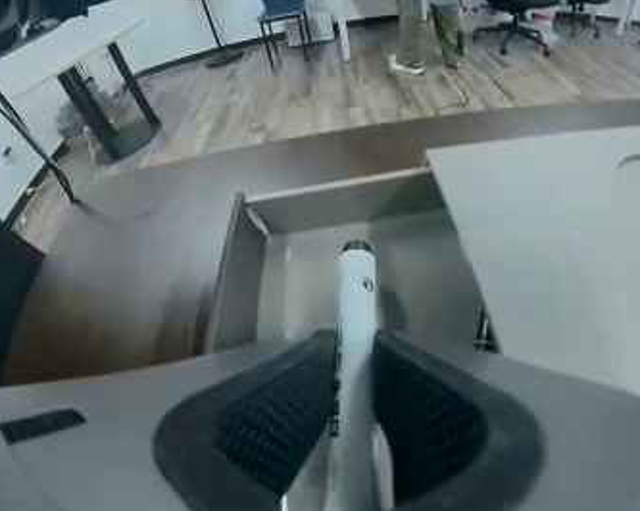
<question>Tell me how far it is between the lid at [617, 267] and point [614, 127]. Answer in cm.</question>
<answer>About 21.1 centimeters</answer>
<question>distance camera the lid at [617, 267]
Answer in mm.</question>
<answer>About 86 millimeters</answer>
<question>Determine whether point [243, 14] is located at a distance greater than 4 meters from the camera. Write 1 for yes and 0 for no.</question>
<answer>0</answer>
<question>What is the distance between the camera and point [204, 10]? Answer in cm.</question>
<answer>About 229.1 centimeters</answer>
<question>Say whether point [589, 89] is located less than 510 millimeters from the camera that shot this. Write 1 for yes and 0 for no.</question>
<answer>0</answer>
